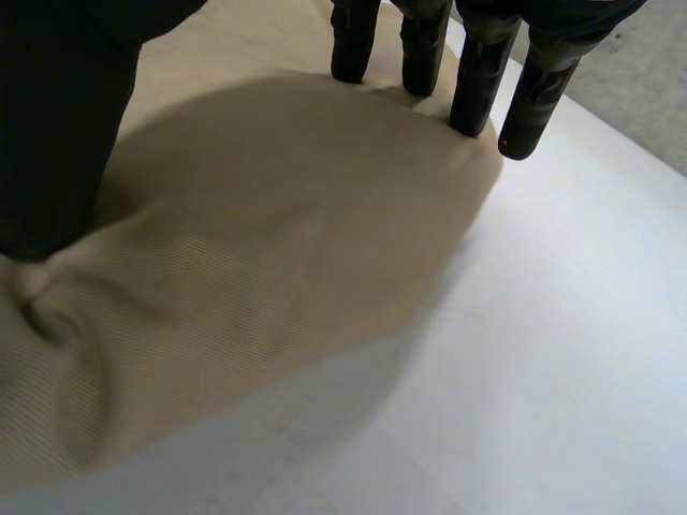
Q: Need depth of pixel (318, 495) from the camera. In metres, please. Leave out the unit.
A: 0.102
Q: which of pixel (587, 336) and pixel (276, 298) does the camera see from farther away
A: pixel (587, 336)
Q: In three-dimensional space, how far apart are pixel (628, 484) and pixel (318, 495) (metres)? Leave out the unit.
A: 0.111
Q: does pixel (628, 484) exceed 0.077 meters in distance from the camera
True or false?
A: True
